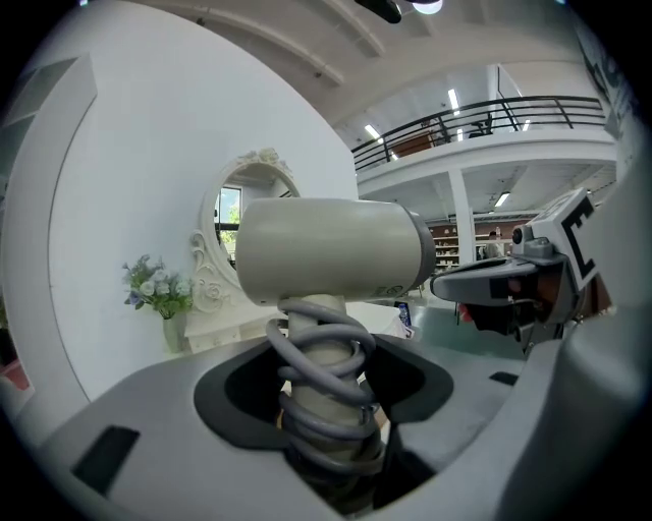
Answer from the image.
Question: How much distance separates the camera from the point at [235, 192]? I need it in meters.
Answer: roughly 0.582 m

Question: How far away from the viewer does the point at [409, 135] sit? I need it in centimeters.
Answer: roughly 234.9 cm

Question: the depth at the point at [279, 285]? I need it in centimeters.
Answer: roughly 7.4 cm

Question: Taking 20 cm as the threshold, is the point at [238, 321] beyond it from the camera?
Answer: yes

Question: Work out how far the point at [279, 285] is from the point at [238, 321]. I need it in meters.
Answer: roughly 0.558 m

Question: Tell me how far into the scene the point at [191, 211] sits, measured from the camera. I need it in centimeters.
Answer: roughly 45.5 cm

